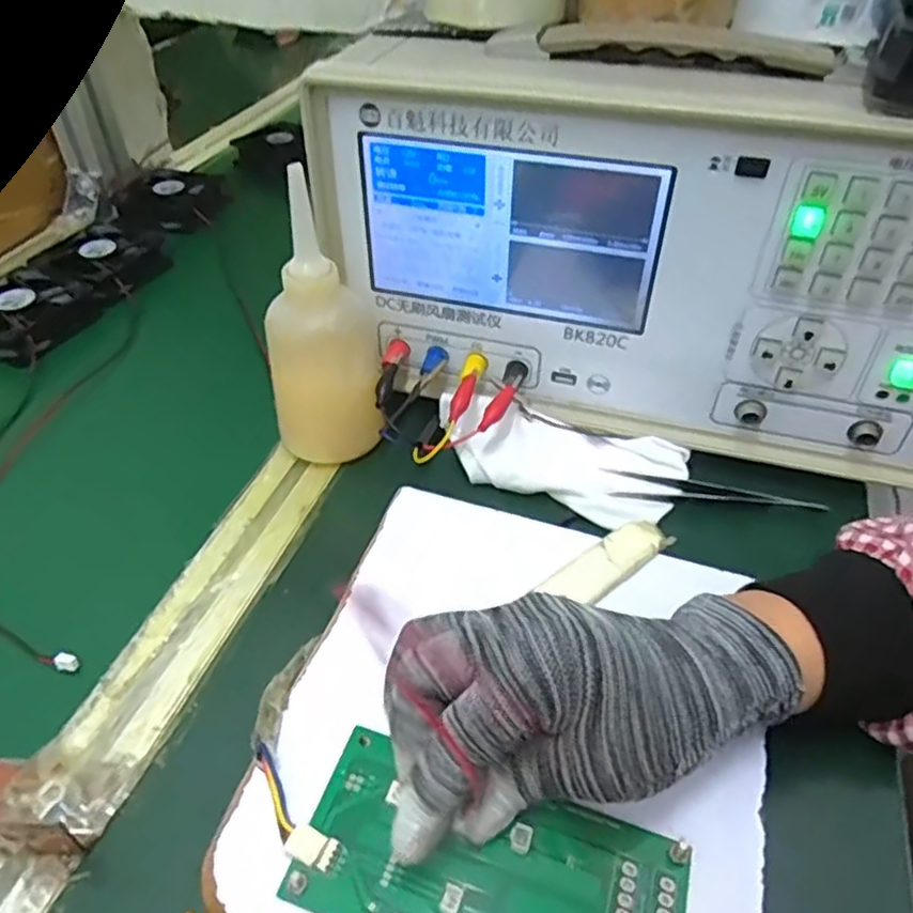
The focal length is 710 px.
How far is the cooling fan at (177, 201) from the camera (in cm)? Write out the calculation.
Edge pixels: (113, 192), (228, 202)
True size parallel to the image plane ≈ 11.0 cm
Apparent size = √((228 − 113)² + (202 − 192)²) = 115 px
Distance = focal length × true size / apparent size = 710 × 11.0 / 115 = 67.9 cm
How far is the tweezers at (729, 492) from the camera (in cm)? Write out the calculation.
Edge pixels: (616, 475), (825, 505)
True size parallel to the image plane ≈ 11.8 cm
Apparent size = √((825 − 616)² + (505 − 475)²) = 211 px
Distance = focal length × true size / apparent size = 710 × 11.8 / 211 = 39.7 cm
